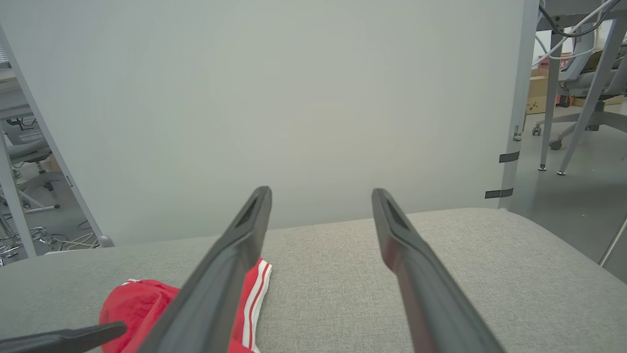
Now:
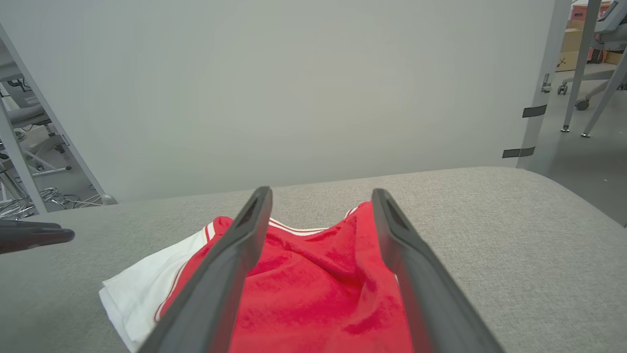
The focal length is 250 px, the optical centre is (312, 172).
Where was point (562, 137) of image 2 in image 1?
[540, 175]
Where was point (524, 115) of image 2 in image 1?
[501, 160]
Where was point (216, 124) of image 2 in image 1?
[220, 168]
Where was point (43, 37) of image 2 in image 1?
[62, 86]
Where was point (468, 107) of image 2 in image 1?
[451, 154]
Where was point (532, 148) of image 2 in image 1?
[510, 189]
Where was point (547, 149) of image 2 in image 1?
[527, 187]
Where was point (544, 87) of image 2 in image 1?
[515, 136]
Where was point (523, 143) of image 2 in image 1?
[502, 185]
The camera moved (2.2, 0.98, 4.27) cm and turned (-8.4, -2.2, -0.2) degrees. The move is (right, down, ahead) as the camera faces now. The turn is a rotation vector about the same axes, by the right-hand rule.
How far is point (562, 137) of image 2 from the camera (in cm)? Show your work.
In image 1: (540, 175)
Lens distortion: too large to triangulate
Estimated depth ≈ 114.9 cm
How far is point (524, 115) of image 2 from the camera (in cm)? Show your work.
In image 1: (501, 160)
Lens distortion: too large to triangulate
Estimated depth ≈ 50.2 cm
